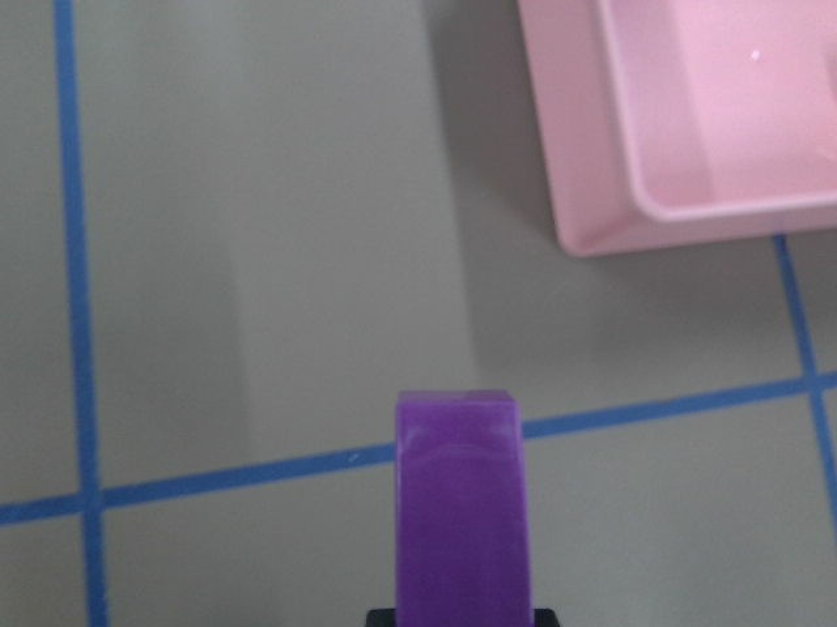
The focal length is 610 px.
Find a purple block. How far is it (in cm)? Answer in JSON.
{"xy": [463, 541], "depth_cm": 14.0}
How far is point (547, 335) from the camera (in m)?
0.343
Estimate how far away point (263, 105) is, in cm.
33.9
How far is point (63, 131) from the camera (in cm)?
32.2
